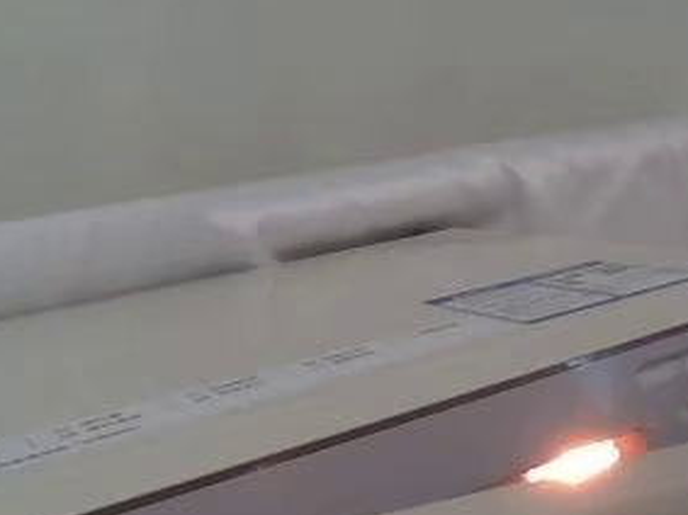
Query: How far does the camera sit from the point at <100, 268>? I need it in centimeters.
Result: Approximately 48.1 centimeters
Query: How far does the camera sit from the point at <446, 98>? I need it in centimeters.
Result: Approximately 72.5 centimeters
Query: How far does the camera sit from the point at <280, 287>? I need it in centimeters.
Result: Approximately 44.8 centimeters
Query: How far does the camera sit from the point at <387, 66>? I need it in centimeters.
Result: Approximately 69.5 centimeters
